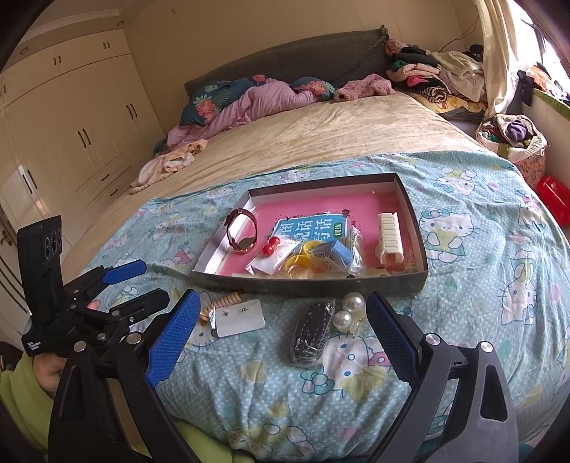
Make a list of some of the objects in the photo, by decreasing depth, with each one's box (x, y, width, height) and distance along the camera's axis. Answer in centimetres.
1. pink blanket: [167, 79, 152, 72], 131.3 cm
2. pink blanket: [334, 74, 61, 28], 108.4 cm
3. blue booklet: [272, 214, 75, 28], 33.4 cm
4. white earring card: [215, 299, 51, 38], 25.6 cm
5. white plastic hair clip: [375, 213, 29, 52], 22.8 cm

